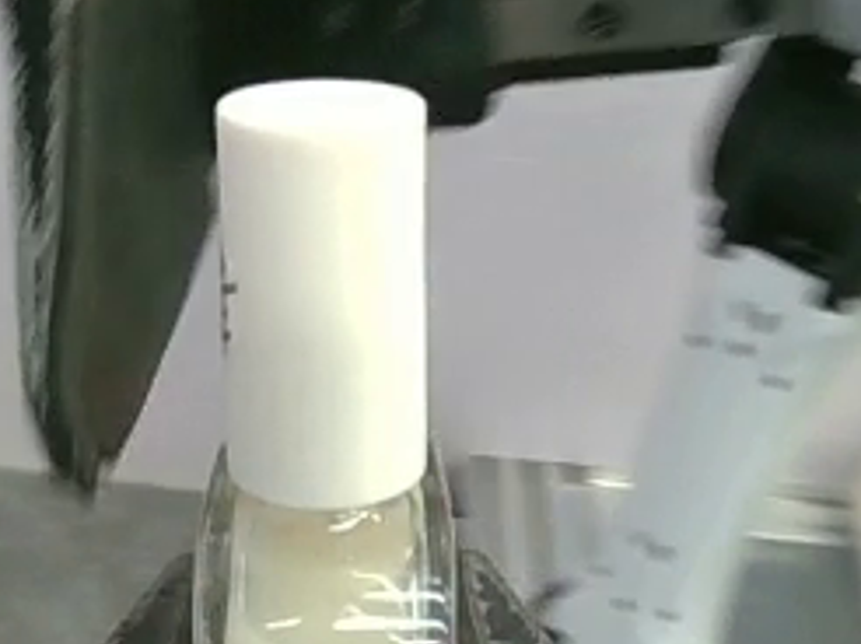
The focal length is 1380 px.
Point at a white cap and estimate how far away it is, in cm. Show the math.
Location: (323, 320)
Edges: (322, 82), (322, 509)
Size in pixels = 509 - 82 = 427 px
Real size ≈ 3.3 cm
Distance from the camera = focal length · real size / size in pixels = 1380 · 3.3 / 427 = 10.7 cm
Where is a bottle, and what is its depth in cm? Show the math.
Location: (323, 554)
Edges: (207, 498), (445, 503)
Size in pixels = √((445 - 207)² + (503 - 498)²) = 238 px
Real size ≈ 2.0 cm
Distance from the camera = focal length · real size / size in pixels = 1380 · 2.0 / 238 = 11.6 cm
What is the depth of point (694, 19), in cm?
18.8
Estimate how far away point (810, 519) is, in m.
0.91
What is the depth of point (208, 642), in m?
0.11
